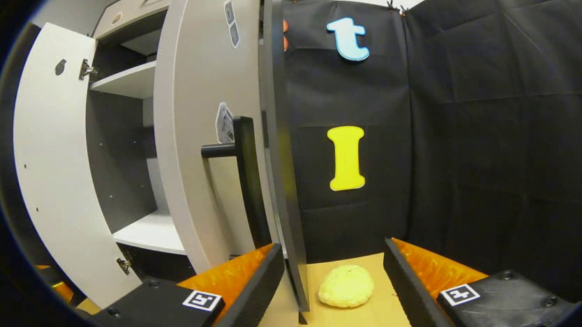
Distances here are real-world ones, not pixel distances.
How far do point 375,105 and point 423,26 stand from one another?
53.6cm

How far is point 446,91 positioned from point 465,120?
16.9 cm

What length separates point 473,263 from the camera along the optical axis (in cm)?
59.3

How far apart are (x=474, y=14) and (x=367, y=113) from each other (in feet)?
2.34

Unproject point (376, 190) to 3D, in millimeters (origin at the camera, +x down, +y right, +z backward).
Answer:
(151, 395, -988)

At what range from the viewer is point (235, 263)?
121 millimetres

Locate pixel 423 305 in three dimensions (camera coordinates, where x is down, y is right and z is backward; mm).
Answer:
(69, 50, -62)

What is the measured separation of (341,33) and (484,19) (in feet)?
2.20

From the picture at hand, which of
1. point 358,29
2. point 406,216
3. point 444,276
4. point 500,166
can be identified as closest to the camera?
point 444,276

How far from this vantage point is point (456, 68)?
0.63 metres

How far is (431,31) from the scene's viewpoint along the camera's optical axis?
70.1cm

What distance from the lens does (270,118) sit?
0.34 m

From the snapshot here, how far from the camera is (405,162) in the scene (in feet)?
3.17

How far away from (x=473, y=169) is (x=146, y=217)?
3.844 feet

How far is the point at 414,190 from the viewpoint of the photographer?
3.146 ft

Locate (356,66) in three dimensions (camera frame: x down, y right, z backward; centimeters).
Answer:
(-50.6, 29.4, -90.9)

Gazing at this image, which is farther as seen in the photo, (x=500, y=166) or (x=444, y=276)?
(x=500, y=166)

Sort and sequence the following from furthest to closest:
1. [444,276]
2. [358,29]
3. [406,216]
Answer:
[406,216] > [358,29] > [444,276]

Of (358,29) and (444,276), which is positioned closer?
(444,276)

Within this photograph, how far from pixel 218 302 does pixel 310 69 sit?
39.40 inches

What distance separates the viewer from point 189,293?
0.08m

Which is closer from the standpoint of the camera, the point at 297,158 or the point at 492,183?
the point at 492,183

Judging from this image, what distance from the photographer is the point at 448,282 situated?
7.1cm
